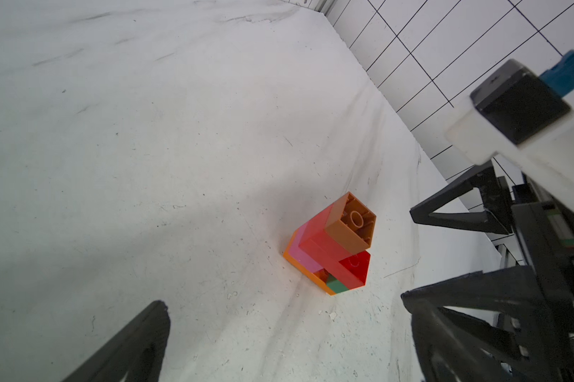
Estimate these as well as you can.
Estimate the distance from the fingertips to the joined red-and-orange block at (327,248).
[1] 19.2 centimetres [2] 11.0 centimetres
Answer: 2
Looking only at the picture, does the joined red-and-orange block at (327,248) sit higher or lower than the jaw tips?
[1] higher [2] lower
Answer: 1
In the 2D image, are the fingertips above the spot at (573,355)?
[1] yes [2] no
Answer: 1
